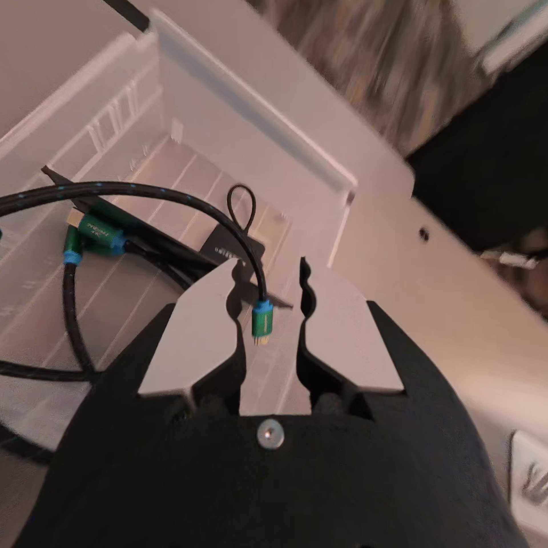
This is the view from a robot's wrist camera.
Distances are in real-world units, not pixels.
The point at (408, 49) and the point at (126, 247) are 302.9 centimetres apart.
From the viewpoint of this photo, the point at (305, 122) is 36.2 centimetres away.
distance from the point at (118, 34) to the point at (369, 310) is roughly 39.0 centimetres
From the viewpoint of this photo, the point at (29, 441) is 14.7 centimetres away.
The distance between the lens and the point at (126, 247) is 19.9 centimetres.
The point at (369, 310) appears at a camera distance of 8.9 centimetres.
In camera coordinates, the point at (378, 78) has a depth of 177.4 centimetres.
